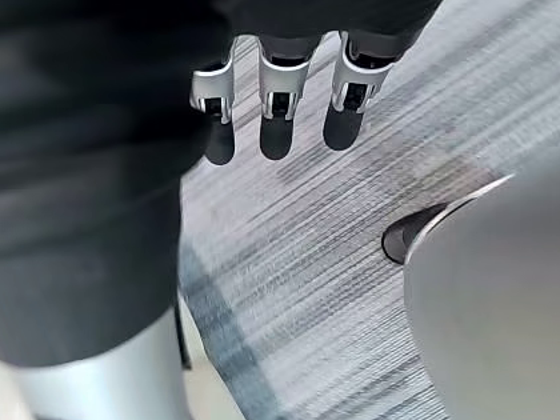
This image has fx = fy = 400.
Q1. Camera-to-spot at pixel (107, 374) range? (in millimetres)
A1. 64 millimeters.

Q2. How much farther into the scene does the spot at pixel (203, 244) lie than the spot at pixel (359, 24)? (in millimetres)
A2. 527 millimeters.

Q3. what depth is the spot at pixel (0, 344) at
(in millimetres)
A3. 59 millimeters.

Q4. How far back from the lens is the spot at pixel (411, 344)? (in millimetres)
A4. 553 millimeters.

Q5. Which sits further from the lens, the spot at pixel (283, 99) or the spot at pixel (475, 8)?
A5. The spot at pixel (475, 8).

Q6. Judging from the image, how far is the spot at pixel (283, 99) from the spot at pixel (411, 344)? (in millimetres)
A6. 479 millimeters.

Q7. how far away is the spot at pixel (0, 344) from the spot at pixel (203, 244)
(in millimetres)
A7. 565 millimeters.

